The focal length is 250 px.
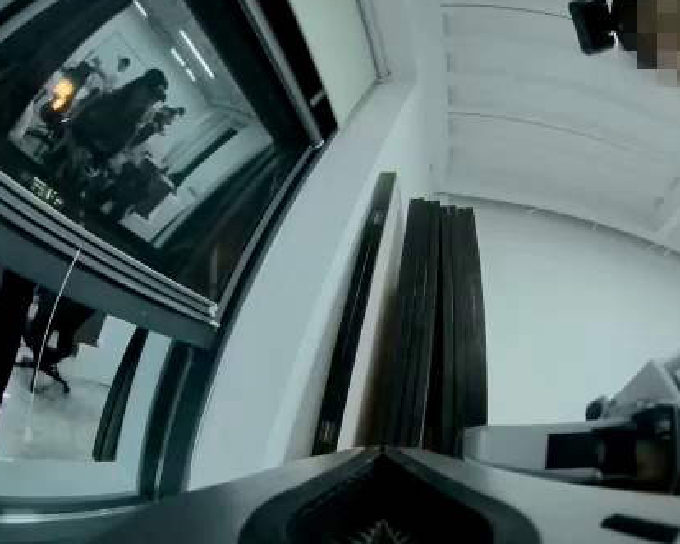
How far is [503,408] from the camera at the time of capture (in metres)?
1.09

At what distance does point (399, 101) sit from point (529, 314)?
1.46m

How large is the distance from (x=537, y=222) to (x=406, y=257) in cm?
157.8

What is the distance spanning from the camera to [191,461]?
543 millimetres

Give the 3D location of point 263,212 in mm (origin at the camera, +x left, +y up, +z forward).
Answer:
(262, 206, 862)

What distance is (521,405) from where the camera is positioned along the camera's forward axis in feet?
3.48

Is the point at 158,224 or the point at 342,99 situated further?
the point at 342,99

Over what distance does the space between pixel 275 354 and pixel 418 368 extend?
404 mm

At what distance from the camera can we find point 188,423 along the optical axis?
605 millimetres

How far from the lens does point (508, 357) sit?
122.8 cm

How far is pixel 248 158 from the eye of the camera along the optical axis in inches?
32.57

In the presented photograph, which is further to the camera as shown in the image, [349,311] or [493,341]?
[493,341]

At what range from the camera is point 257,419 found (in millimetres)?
560

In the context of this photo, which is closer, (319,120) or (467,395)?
(467,395)

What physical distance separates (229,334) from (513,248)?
1854 mm

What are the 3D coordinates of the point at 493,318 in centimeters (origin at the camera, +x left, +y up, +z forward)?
(-98.2, -26.8, 138.2)

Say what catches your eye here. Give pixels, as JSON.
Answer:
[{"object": "bar", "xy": [64, 239]}]

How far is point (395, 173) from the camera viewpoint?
914 millimetres
